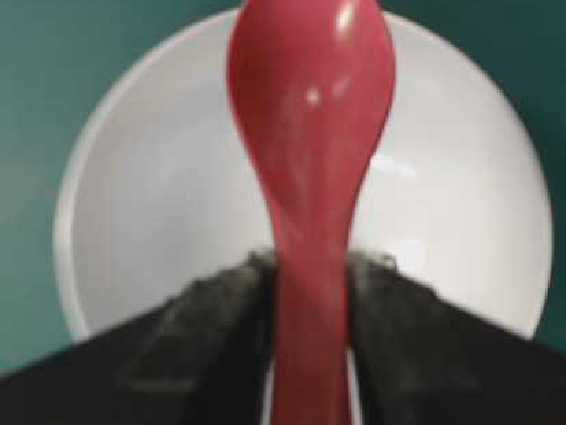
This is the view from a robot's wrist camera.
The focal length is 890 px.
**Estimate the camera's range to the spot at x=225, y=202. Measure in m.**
~0.335 metres

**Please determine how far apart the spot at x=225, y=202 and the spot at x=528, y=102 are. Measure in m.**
~0.121 metres

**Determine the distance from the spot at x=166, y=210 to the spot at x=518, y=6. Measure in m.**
~0.155 metres

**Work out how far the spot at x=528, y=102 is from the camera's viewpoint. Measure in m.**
~0.336 metres

